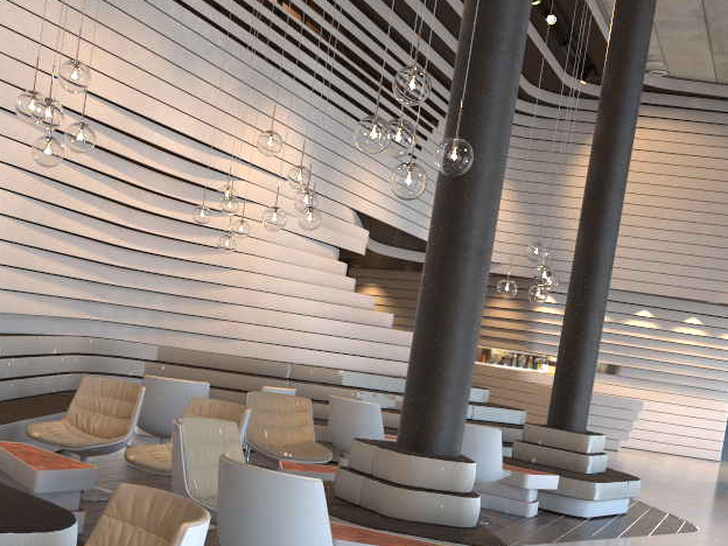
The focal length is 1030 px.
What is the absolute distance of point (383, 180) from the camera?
1405 centimetres

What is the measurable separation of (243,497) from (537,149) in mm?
14890

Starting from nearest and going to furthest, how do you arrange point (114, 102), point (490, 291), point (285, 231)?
point (114, 102), point (285, 231), point (490, 291)

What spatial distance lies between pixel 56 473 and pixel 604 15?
11679mm

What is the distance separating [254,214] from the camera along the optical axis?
10.8 meters

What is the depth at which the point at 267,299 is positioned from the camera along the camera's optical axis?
1096 cm

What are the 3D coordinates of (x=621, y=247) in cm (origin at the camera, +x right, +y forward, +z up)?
(429, 1777, 39)

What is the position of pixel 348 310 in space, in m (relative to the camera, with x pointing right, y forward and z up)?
(-0.18, 11.77, -0.44)

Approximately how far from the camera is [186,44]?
927 cm

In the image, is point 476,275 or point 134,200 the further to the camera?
point 134,200

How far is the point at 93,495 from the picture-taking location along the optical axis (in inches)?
259

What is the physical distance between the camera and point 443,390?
5793 millimetres

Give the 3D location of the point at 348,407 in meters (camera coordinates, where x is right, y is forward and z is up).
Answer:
(-0.13, 8.78, -1.16)

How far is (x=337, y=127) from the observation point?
1249cm

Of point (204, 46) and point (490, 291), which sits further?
point (490, 291)

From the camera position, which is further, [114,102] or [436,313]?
[114,102]

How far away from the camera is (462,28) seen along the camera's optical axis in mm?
6042

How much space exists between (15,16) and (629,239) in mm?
12617

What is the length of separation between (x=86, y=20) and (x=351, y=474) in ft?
14.0

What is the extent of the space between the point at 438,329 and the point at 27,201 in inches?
142

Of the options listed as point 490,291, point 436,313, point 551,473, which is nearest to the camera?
point 436,313

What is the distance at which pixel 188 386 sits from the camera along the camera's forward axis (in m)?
8.00

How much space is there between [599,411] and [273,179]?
882 centimetres
